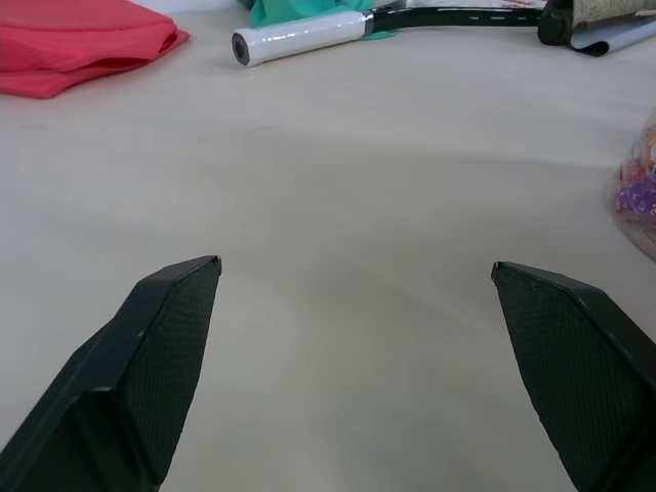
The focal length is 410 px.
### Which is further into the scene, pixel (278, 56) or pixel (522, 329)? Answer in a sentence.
Pixel (278, 56) is farther.

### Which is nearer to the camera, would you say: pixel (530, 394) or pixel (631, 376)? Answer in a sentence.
That would be pixel (631, 376).

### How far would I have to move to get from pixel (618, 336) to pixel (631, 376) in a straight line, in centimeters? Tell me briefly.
Approximately 0.7 centimeters.

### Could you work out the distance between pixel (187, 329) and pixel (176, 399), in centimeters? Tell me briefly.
Roughly 1.3 centimeters in a straight line.

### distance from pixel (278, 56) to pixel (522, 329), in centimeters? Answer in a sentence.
The distance is about 40.9 centimeters.

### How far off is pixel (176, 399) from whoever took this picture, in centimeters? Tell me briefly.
Depth: 7.3 centimeters.

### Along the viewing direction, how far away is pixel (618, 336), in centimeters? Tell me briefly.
Depth: 6.3 centimeters.

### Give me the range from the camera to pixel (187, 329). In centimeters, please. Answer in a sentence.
It's about 7.8 centimeters away.

